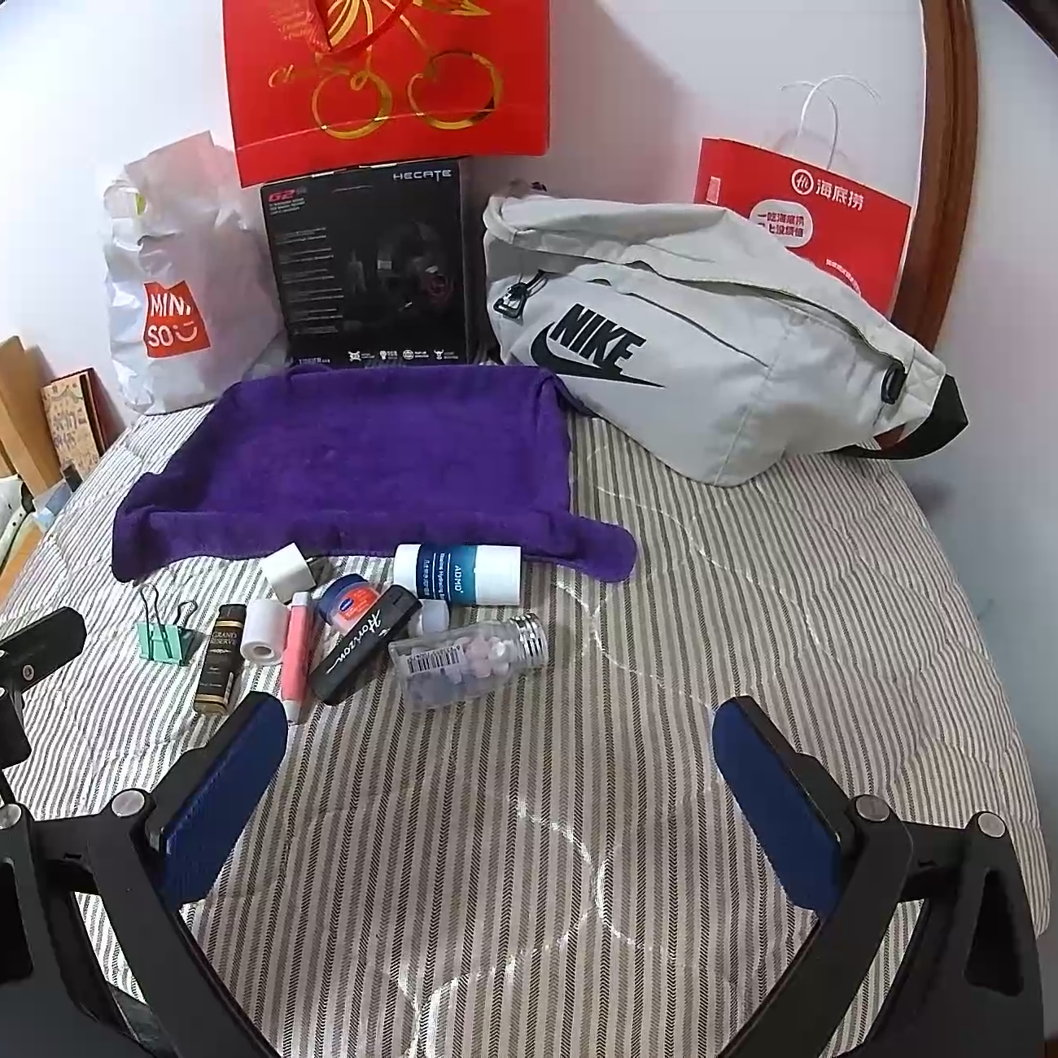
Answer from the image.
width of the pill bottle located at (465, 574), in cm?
~3.4 cm
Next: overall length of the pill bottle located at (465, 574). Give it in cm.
~7.4 cm
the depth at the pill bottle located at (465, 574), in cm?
~28.3 cm
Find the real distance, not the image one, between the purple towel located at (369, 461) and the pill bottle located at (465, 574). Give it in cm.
~16.9 cm
